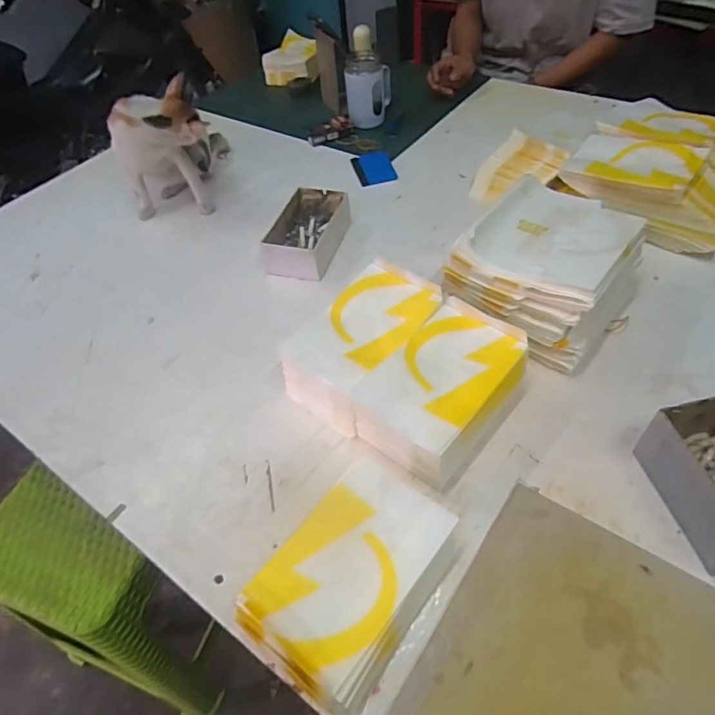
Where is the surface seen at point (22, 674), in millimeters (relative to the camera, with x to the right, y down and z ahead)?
(-708, 669, 1065)

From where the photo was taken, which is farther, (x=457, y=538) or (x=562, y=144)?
(x=562, y=144)

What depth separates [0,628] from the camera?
1118 millimetres

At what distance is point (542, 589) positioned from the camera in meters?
0.470

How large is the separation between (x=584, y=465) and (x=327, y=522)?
28.5 centimetres

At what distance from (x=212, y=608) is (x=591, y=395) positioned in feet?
1.567

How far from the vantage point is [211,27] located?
2392 millimetres

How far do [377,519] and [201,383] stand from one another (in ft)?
1.066

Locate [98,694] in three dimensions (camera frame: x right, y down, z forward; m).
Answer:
(-0.531, 0.692, 1.035)

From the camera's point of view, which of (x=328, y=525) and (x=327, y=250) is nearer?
(x=328, y=525)

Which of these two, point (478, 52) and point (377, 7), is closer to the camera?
point (478, 52)

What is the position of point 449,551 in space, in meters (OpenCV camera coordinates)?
(0.091, 0.192, 0.499)

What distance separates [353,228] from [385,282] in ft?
0.879

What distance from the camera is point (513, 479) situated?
546 millimetres

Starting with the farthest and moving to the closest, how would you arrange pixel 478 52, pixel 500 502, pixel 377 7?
pixel 377 7
pixel 478 52
pixel 500 502

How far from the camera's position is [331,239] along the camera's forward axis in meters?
0.792

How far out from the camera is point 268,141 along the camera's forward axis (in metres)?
1.080

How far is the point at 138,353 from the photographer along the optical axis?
0.711 meters

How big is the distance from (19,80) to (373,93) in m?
1.258

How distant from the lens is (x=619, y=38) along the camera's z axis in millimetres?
1159

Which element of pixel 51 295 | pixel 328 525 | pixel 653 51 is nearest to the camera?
pixel 328 525

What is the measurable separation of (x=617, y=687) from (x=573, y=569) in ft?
0.313

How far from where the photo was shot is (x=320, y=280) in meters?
0.776
